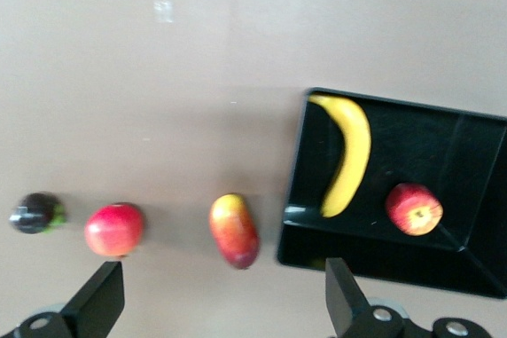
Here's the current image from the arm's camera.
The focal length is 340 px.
Does the extended centerline of the gripper come within 50mm of the red-yellow fruit near (x=232, y=227)? Format: JSON -> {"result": false}
Needed: the hand-frame displacement taking the fingertips to the banana. Report lengths in millimetres. Format: JSON Count right and down and forward as positive. -> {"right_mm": 142, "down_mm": -70, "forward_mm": 312}
What advance is still needed to bring the fingertips level with the red-yellow fruit near (x=232, y=227), in millimetres? Format: JSON -> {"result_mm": 337}
